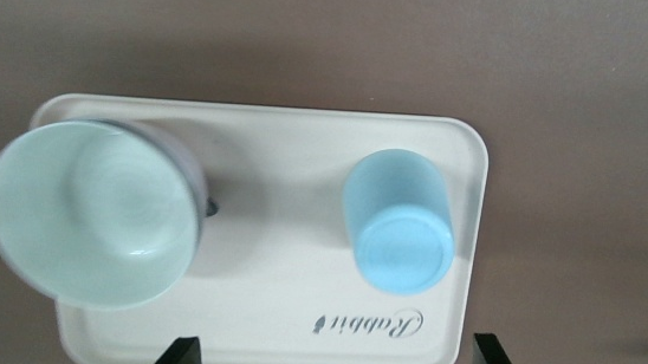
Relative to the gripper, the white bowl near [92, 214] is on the left.
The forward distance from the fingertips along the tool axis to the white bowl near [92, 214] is 15cm.
